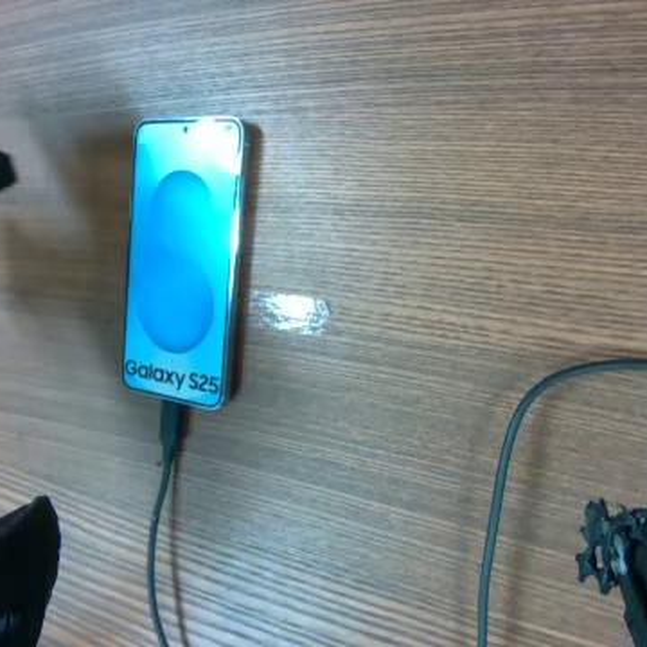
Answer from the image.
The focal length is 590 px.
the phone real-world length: 5.7 inches
